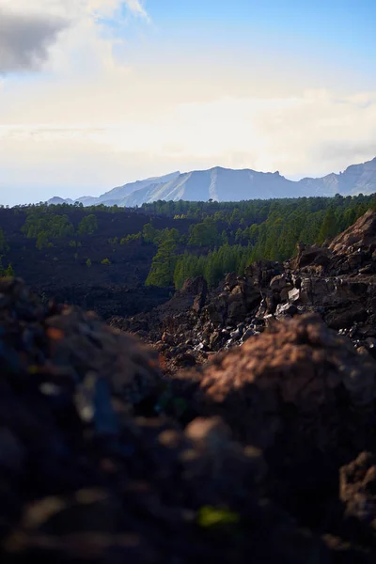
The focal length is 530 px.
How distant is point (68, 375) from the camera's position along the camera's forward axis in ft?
23.1

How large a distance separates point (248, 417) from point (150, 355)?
2.21 metres

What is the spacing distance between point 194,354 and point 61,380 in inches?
1099

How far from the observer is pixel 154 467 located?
618cm

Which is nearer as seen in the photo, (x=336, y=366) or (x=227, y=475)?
(x=227, y=475)

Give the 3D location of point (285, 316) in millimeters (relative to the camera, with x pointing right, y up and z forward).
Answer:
(5508, -1942, 29734)

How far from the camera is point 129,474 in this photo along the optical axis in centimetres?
591

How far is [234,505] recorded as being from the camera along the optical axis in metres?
6.12

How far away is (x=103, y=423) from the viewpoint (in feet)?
20.1

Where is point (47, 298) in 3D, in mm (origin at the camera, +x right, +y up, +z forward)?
(-17743, -2077, 66312)

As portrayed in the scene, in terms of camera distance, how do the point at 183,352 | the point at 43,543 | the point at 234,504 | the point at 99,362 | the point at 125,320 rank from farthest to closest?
1. the point at 125,320
2. the point at 183,352
3. the point at 99,362
4. the point at 234,504
5. the point at 43,543

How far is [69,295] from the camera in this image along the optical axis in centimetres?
6956

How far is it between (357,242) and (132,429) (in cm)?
3609

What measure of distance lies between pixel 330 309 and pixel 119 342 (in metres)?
21.9

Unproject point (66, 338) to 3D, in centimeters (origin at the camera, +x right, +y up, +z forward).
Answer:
(-200, -93, 862)

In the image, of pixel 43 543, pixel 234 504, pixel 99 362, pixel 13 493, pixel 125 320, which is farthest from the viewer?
pixel 125 320

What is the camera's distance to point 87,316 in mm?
10109

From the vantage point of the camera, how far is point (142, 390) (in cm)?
884

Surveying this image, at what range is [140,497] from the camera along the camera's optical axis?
5.44 m

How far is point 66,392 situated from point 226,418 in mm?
3332

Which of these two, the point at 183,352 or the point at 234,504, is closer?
the point at 234,504

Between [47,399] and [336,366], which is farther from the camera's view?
[336,366]

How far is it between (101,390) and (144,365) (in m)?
3.04
